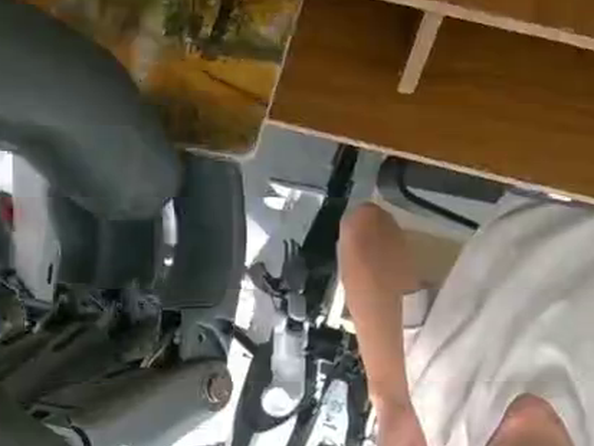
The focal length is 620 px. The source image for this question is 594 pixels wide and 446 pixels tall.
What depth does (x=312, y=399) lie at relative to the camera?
193.7 centimetres

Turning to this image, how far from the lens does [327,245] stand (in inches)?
84.21

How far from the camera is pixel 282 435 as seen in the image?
71.64 inches

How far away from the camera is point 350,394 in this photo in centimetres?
429.6

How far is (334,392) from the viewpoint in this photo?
14.220 ft
